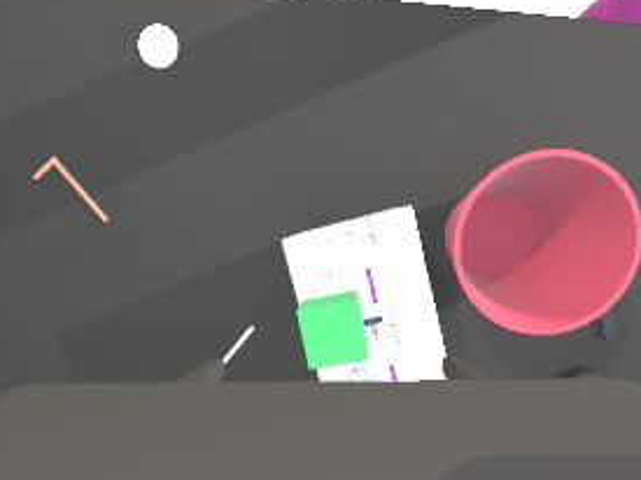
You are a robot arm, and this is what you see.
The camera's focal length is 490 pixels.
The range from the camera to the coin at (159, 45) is 13.0 inches.
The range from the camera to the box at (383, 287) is 9.4 inches.
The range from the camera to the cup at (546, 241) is 11.9 inches.
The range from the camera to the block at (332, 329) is 8.4 inches.
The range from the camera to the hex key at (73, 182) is 13.3 inches.
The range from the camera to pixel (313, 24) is 12.8 inches.
